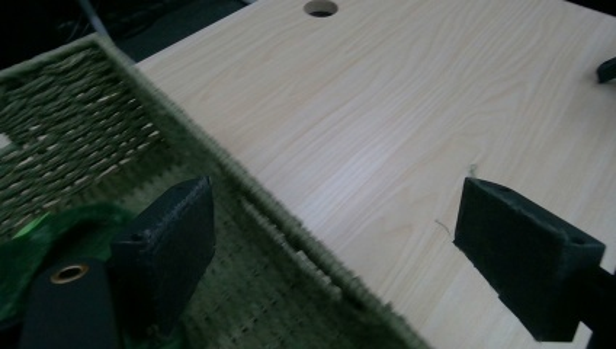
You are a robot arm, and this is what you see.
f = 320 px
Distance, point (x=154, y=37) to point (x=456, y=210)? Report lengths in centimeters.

173.0 centimetres

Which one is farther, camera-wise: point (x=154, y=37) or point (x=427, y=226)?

point (x=154, y=37)

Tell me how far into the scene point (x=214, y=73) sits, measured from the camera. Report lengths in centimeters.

37.2 centimetres

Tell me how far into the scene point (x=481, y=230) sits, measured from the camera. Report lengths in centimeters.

8.5 centimetres

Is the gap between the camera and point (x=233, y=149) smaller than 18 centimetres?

no

